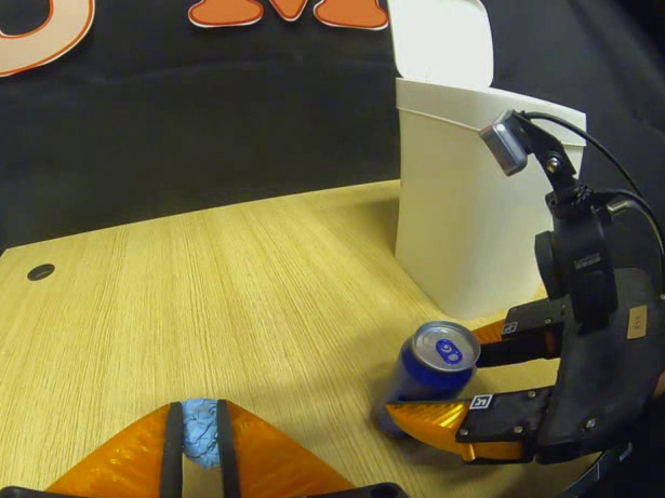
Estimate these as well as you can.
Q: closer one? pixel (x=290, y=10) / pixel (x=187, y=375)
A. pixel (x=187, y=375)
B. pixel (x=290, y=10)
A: A
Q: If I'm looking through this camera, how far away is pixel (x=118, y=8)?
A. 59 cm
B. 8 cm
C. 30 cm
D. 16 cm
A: C
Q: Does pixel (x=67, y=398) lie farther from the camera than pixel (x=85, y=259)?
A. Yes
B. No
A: B
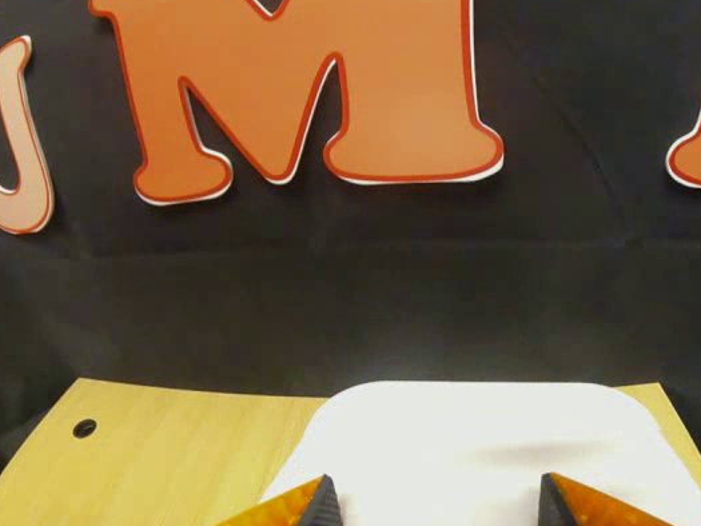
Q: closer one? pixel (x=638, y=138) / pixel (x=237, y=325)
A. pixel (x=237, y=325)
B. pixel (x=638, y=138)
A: B
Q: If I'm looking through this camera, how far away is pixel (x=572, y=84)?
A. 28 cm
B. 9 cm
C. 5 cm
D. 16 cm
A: A
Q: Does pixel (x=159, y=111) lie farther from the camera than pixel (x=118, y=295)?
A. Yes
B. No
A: B
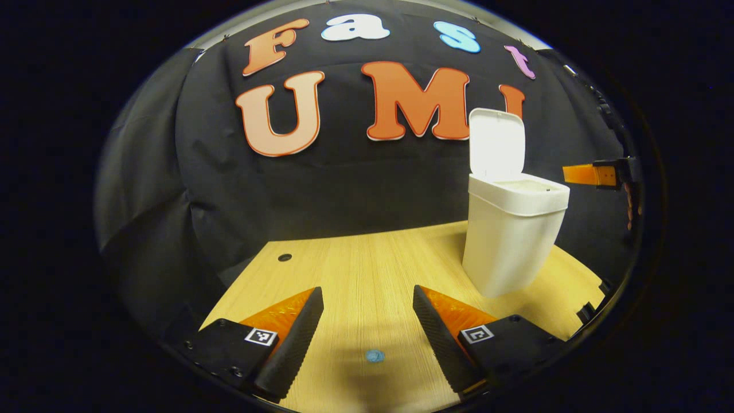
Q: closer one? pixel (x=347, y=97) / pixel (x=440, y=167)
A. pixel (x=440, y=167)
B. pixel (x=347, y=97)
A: B
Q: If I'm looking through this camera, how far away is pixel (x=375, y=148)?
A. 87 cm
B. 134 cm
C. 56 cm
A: C
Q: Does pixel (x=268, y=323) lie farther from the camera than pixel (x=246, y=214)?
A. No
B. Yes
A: A
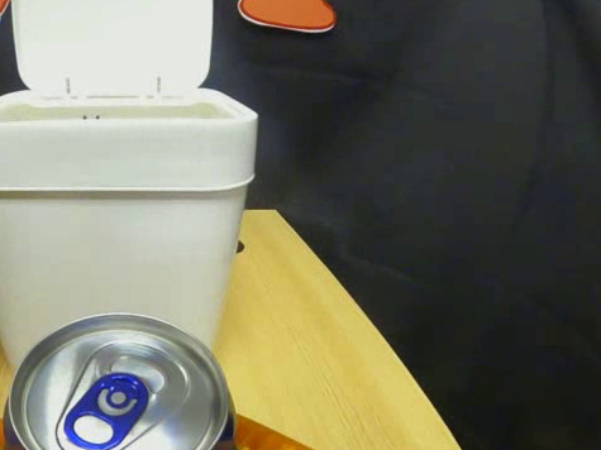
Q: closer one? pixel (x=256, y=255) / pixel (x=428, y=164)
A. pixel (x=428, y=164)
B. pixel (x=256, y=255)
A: B
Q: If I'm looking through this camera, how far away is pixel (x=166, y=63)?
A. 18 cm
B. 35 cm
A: B
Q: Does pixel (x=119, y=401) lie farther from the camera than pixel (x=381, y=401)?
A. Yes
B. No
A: B
